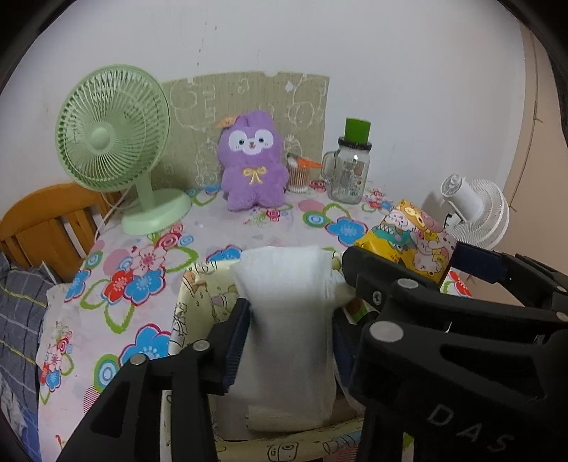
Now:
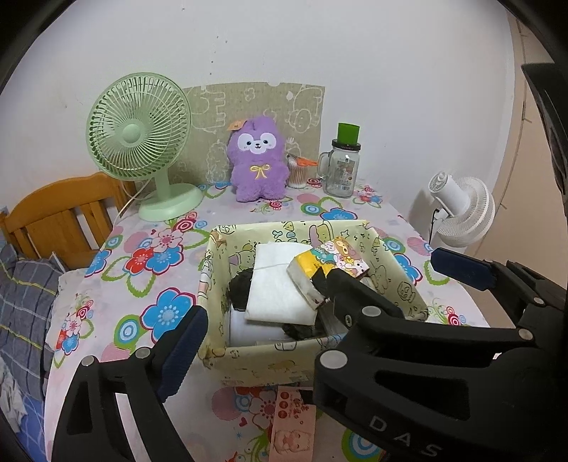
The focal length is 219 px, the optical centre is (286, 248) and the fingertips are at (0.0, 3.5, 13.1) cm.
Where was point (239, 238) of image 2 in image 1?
[221, 279]
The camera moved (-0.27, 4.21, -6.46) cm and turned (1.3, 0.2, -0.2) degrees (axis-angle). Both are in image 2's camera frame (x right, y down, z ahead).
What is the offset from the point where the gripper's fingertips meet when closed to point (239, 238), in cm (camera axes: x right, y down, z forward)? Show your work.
Same point in image 1: (221, 279)
Lens distortion: small
With the camera's turn undone = (221, 279) rotated by (-1.3, -0.2, 0.2) degrees = (220, 284)
Shift in y = 284 − 238 = 46 px
Pixels from centre = 284 − 248 = 36 px
Depth = (focal length × move down − pixels from centre × move ahead) / shift = (219 × 4.21 − 36 × (-6.46)) / 46 = (921.99 − (-232.56)) / 46 = 1154.55 / 46 = 25.1 cm
Right of the camera = (x − centre x) × depth / focal length = (239 − 286) × 25.1 / 219 = -5.4 cm
Down from the camera = (y − centre y) × depth / focal length = (238 − 248) × 25.1 / 219 = -1.1 cm
From the fingertips = (right, down, depth) − fingertips = (-5.4, -1.1, 25.1) − (0.0, 3.5, 13.1) = (-5.4, -4.6, 12.0) cm
Is that point where the fingertips would close? no
